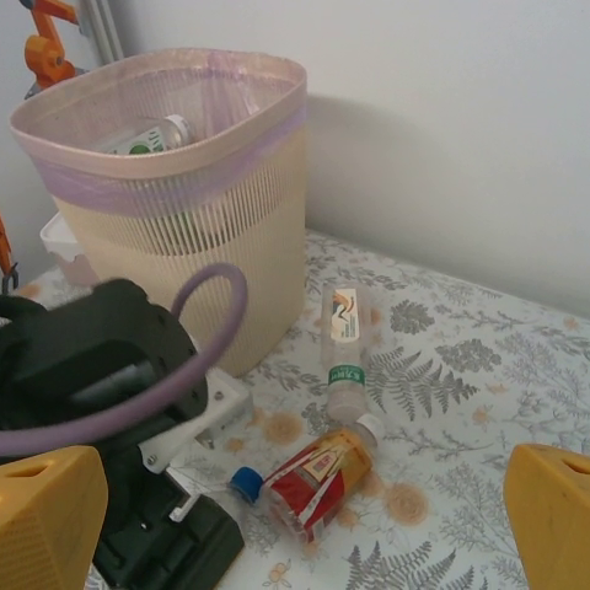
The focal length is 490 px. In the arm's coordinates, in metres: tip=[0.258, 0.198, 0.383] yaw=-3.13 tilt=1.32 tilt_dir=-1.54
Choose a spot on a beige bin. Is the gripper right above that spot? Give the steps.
Beige bin: pixel (216, 235)
Where the gripper would land: below the picture
Error right in the picture ≈ -0.088 m
Error up in the picture ≈ 0.316 m
Picture right, in the arm's axes = (cos(yaw), sin(yaw)) = (cos(-3.13), sin(-3.13)) = (-1.000, -0.012)
Picture up, in the arm's axes = (-sin(yaw), cos(yaw)) = (0.012, -1.000)
Move = error right × picture right + error up × picture up = -0.088 × (-1.000, -0.012) + 0.316 × (0.012, -1.000) = (0.092, -0.315) m
New position = tip + move = (0.258, 0.198) + (0.092, -0.315) = (0.350, -0.117) m
Length of the move = √(0.092² + (-0.315)²) = 0.328 m
Lined up (within 0.02 m)? 0.328 ≥ 0.02, so no
